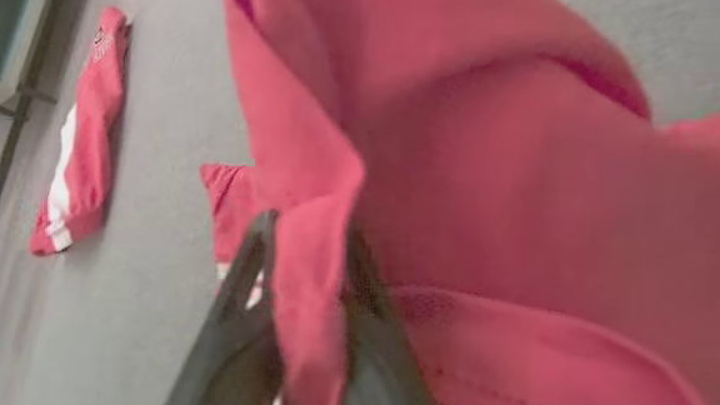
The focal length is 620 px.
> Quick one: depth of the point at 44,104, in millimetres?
2117 millimetres
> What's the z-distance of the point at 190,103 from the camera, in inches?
17.2 inches
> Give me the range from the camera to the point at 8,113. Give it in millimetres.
2219 millimetres
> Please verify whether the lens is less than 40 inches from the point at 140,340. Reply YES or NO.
YES
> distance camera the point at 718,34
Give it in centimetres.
19.3 centimetres
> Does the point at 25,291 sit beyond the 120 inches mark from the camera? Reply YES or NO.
NO
